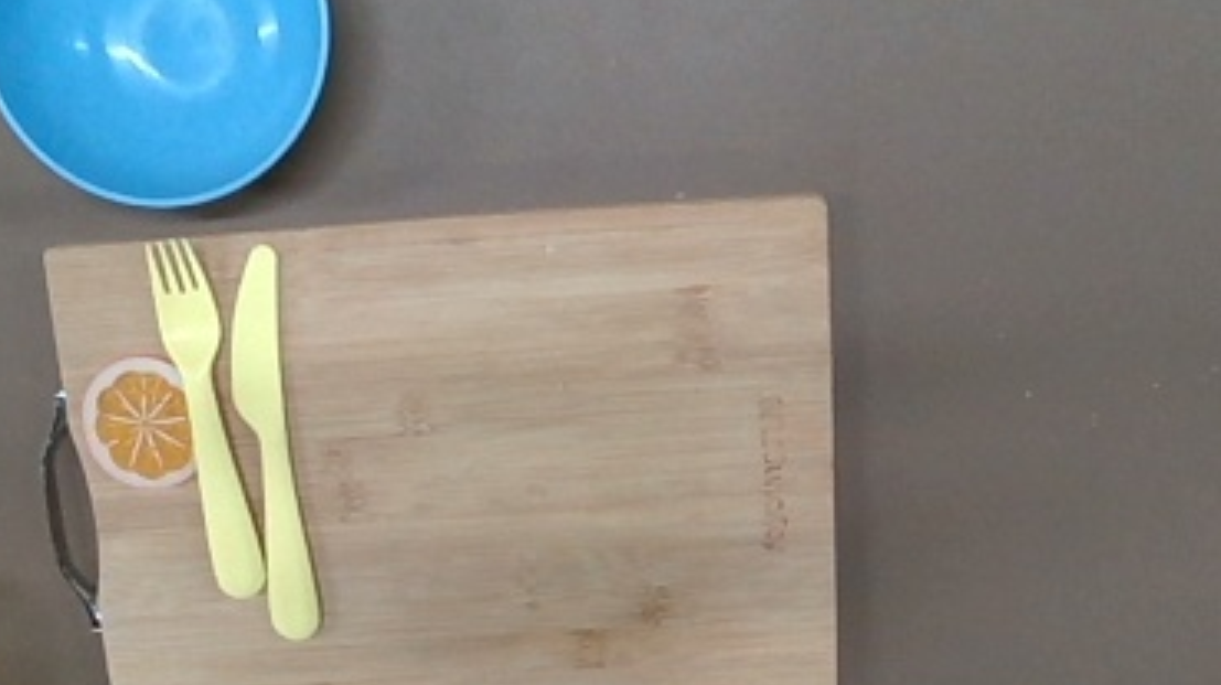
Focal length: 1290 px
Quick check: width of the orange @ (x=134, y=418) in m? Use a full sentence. The real width of the orange @ (x=134, y=418) is roughly 0.045 metres.
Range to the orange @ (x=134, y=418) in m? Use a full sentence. The camera is separated from the orange @ (x=134, y=418) by 0.551 metres.
